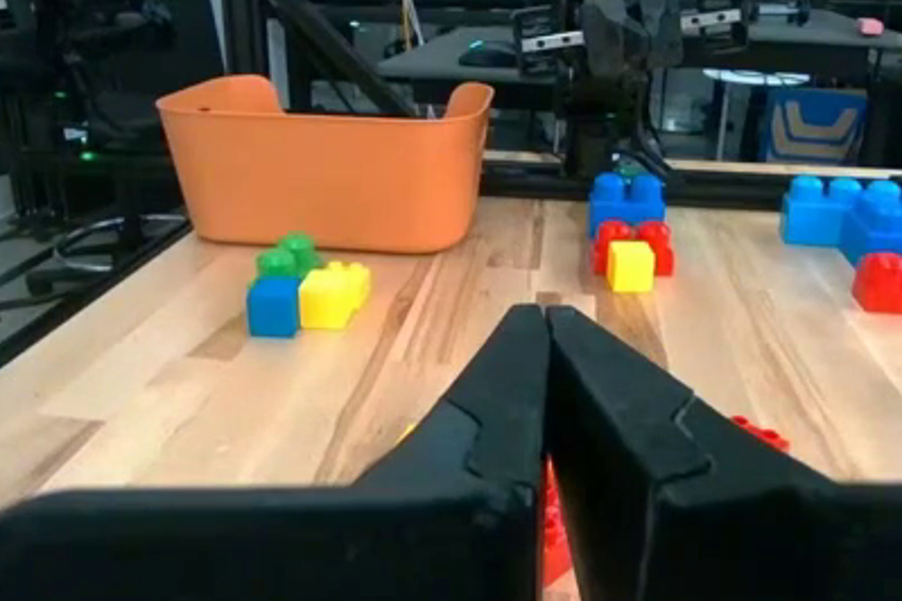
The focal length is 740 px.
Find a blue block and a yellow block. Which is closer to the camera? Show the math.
Blue block: at (274, 288), depth ≈ 48.0 cm
Yellow block: at (631, 254), depth ≈ 55.9 cm
Comparison: 48.0 < 55.9
Closer: blue block
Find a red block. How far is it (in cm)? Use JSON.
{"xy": [898, 288], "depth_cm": 52.7}
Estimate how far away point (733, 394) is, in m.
0.431
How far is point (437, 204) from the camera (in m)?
0.602
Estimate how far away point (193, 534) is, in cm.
3.5
